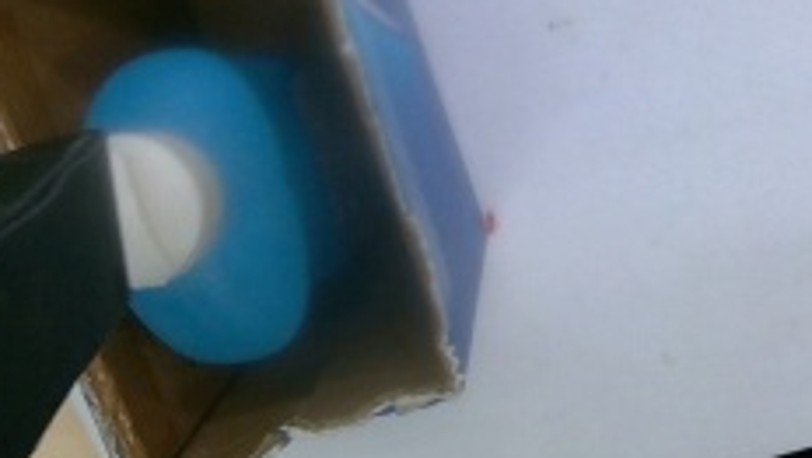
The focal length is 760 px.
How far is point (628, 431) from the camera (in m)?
0.35
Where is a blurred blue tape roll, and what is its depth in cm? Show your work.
Pixel: (250, 239)
Edges: (181, 48), (253, 358)
Size in the image = √((253 − 181)² + (358 − 48)²) = 318 px
Actual size ≈ 8.1 cm
Depth = focal length × actual size ÷ size in the image = 760 × 8.1 ÷ 318 = 19.4 cm
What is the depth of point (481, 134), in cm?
34.2
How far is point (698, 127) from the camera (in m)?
0.33
